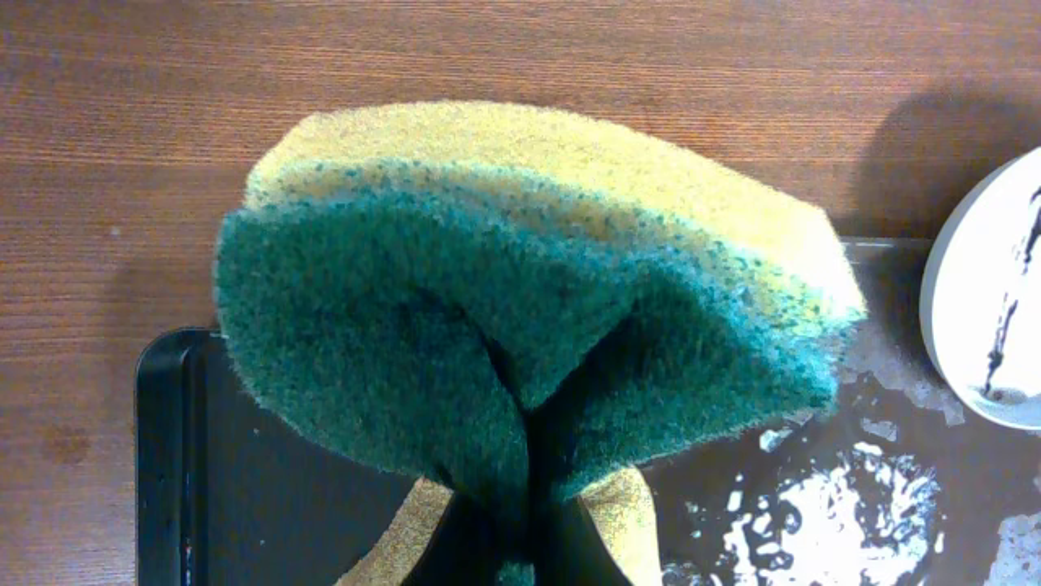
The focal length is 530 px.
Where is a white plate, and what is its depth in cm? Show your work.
Position in the image: (981, 282)
Edges: (980, 184), (980, 414)
Size in pixels = 414 - 184 = 230 px
Real size: about 14.8 cm
Depth = focal length * real size / size in pixels = 530 * 14.8 / 230 = 34.1 cm
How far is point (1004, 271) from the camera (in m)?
0.34
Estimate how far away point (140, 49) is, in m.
0.29
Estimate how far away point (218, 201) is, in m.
0.30
